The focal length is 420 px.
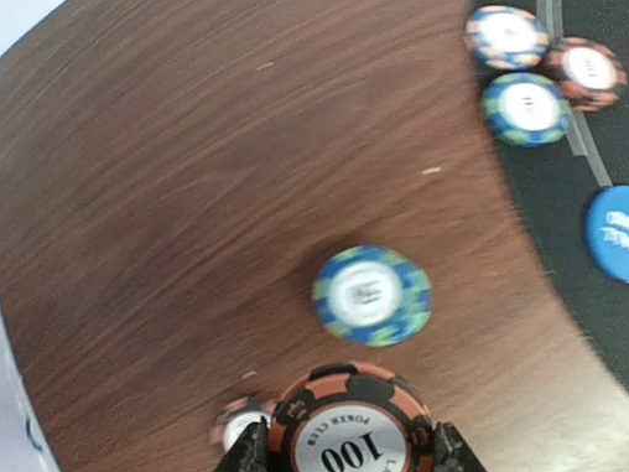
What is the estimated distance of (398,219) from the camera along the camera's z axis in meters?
0.192

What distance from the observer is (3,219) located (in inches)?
9.38

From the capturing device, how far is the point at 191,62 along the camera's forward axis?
23.1 cm

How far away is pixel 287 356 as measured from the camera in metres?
0.189

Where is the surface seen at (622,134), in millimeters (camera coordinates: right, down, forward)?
(164, -54, 176)

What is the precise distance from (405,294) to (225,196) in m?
0.102

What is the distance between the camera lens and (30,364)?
0.700ft

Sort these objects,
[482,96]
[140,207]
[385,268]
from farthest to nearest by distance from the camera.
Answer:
[140,207]
[482,96]
[385,268]

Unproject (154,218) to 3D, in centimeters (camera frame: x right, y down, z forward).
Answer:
(-8.7, -0.9, 21.5)

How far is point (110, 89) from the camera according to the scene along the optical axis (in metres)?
0.239

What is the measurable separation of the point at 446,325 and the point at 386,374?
0.328 ft

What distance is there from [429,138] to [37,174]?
0.248m

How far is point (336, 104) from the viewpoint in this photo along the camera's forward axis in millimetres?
209

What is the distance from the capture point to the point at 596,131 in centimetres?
17.9

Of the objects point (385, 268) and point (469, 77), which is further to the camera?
point (469, 77)

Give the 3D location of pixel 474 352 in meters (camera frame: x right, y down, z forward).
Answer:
(0.072, 0.053, 0.174)

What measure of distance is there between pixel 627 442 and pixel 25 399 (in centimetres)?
34.6

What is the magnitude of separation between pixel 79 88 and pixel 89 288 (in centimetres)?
13.8

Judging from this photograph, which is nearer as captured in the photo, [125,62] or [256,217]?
[256,217]

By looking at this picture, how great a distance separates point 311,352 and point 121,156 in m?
0.155

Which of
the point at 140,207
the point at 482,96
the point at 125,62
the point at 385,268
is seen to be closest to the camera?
the point at 385,268

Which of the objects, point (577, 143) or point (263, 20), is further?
point (263, 20)

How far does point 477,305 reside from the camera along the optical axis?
0.178 meters
